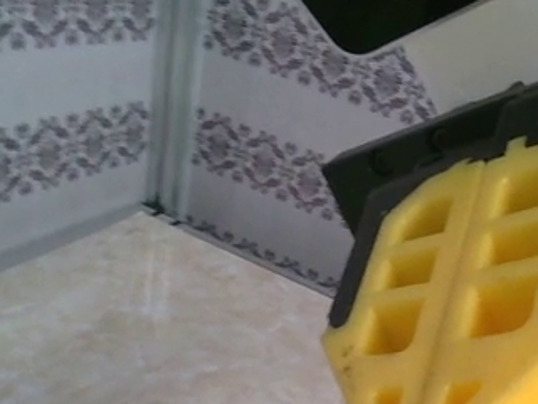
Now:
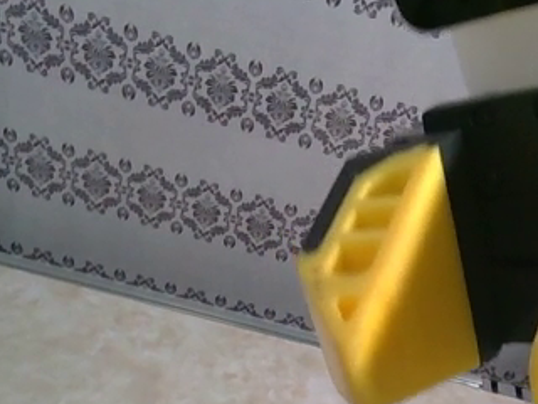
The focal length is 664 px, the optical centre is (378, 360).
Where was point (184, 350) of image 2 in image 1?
hidden
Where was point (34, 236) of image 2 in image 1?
[245, 227]
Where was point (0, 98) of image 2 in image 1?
[243, 96]
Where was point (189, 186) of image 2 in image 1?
hidden
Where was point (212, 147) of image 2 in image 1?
hidden
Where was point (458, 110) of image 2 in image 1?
moved
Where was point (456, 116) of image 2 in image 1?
moved
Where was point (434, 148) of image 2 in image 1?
moved
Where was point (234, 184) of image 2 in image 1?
hidden
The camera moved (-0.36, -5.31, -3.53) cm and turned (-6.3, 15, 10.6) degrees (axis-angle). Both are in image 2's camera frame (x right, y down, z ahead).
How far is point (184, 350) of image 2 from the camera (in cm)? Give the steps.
In image 1: hidden, so can't triangulate
Depth ≈ 63.6 cm
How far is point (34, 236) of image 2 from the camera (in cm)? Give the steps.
In image 1: (245, 227)
Lens distortion: small
Without the rotation = (245, 227) rotated by (6.3, -15, -10.6) degrees = (10, 179)
Disparity in y = 179 - 236 = -57 px
Pixels from centre = 179 - 360 = -181 px
Depth = (focal length · move down - pixels from centre · move ahead) / disparity = (664 · (-5.31) - (-181) · (-3.53)) / (-57) = (-3525.84 - 638.93) / (-57) = -4164.77 / (-57) = 73.1 cm
